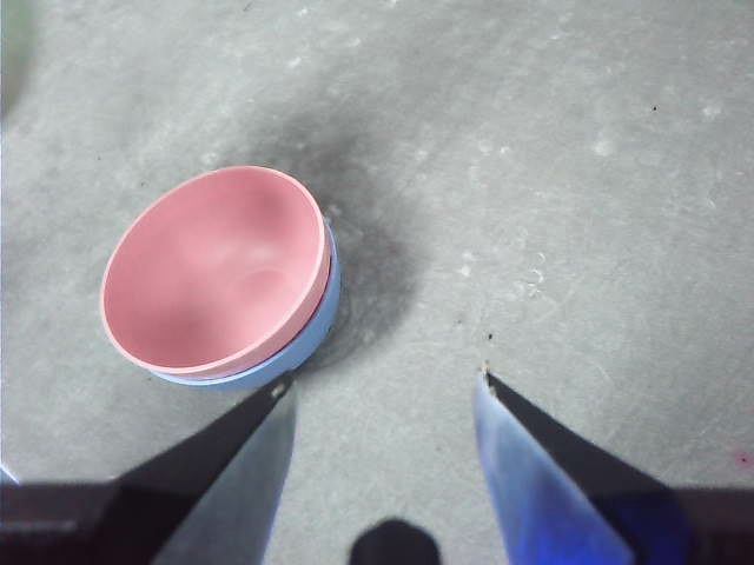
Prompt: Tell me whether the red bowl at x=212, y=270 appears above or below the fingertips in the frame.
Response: above

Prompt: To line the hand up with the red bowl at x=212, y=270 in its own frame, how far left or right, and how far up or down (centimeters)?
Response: 13.3 cm to the left, 6.8 cm down

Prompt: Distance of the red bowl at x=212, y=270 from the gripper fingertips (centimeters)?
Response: 31.7 cm

